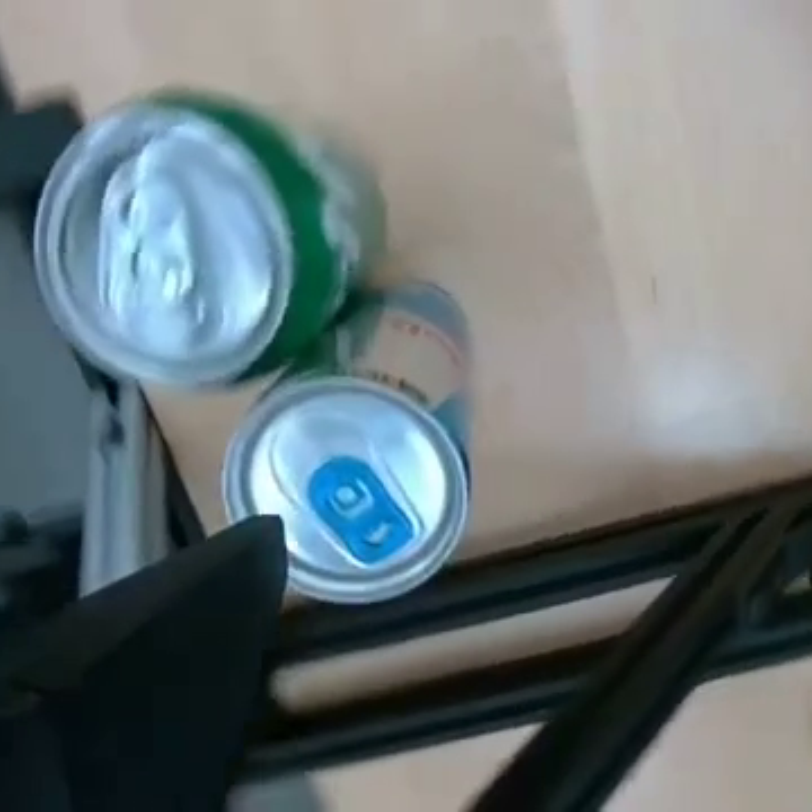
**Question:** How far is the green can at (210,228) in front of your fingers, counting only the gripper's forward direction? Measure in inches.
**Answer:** 2.0

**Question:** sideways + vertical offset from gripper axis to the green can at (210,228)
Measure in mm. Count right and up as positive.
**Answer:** [-64, 39]

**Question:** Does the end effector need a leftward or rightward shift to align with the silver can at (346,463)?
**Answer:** left

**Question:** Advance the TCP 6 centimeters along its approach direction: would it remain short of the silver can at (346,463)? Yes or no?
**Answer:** No.

